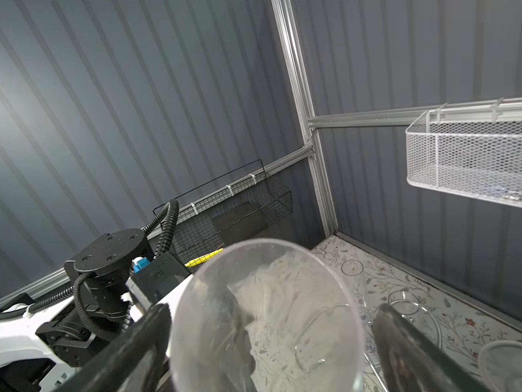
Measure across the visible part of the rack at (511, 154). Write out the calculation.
Real span ~ 17.0 cm
Edge pixels: (501, 99), (501, 203)
Span in the image = 203 - 99 = 104 px
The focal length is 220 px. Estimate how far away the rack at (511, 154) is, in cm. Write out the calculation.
Depth = focal length * real span / span in the image = 220 * 17.0 / 104 = 36.0 cm
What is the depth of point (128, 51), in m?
0.548
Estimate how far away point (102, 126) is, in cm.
55.2
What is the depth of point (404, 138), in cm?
56.8
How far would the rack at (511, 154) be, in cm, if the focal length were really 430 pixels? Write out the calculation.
Depth = focal length * real span / span in the image = 430 * 17.0 / 104 = 70.3 cm
